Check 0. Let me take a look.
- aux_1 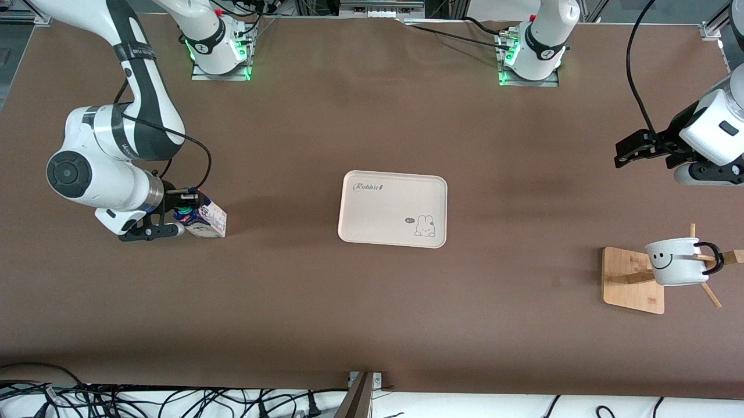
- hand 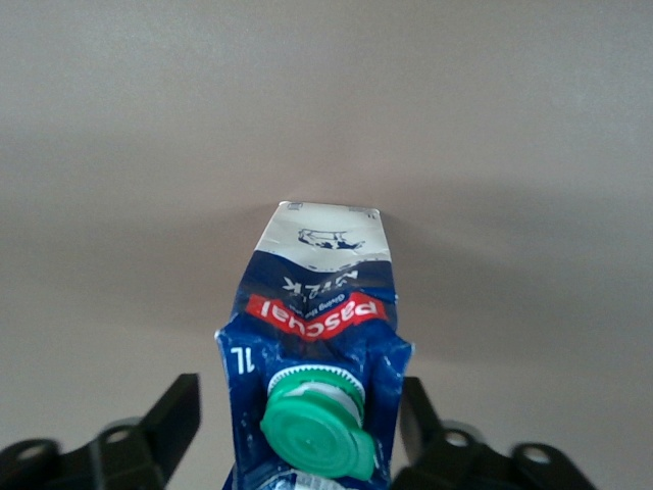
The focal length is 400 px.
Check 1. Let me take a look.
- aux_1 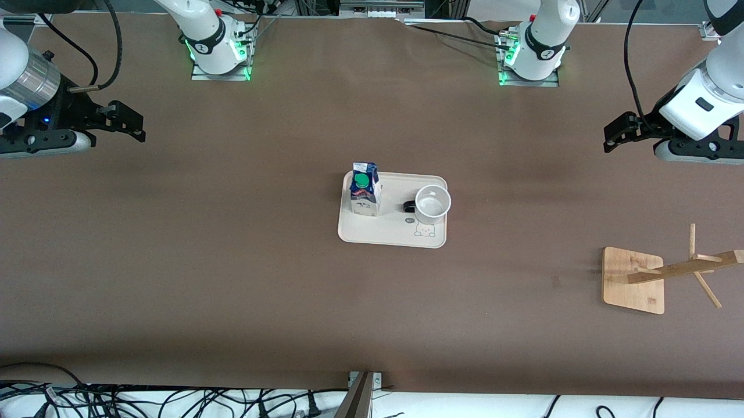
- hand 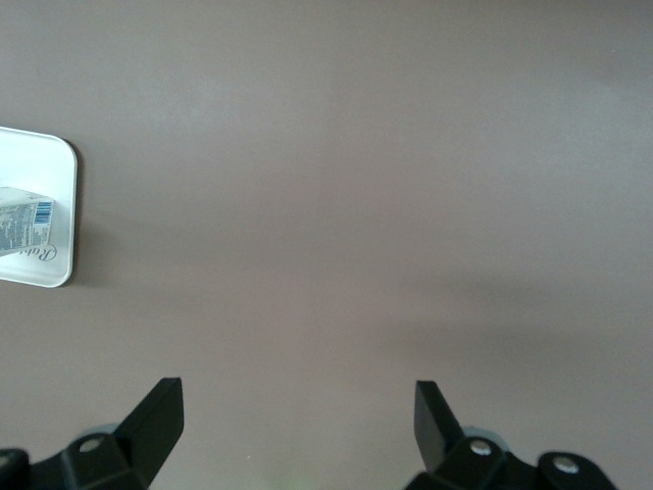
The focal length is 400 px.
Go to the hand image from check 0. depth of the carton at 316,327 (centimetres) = 14.1
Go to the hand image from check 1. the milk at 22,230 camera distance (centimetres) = 52.9
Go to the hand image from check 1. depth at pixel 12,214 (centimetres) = 50.6
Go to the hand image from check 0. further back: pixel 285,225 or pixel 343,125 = pixel 343,125
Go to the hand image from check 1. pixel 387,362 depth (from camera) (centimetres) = 59.3
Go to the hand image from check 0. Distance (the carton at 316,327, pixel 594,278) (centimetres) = 26.5
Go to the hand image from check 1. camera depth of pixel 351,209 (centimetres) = 55.2
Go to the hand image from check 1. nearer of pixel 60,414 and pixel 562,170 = pixel 562,170
